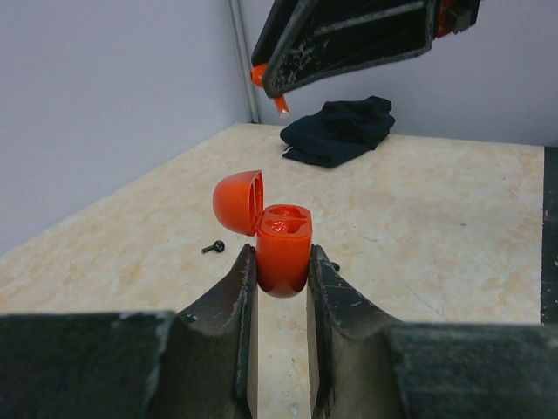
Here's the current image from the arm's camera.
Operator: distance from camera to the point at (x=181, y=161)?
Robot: 76.3 centimeters
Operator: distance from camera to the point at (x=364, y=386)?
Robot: 4.5 centimeters
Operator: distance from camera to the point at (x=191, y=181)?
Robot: 67.0 centimeters
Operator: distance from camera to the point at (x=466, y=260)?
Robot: 39.0 centimeters
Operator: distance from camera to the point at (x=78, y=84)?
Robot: 58.7 centimeters
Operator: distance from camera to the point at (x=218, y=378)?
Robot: 5.7 centimeters
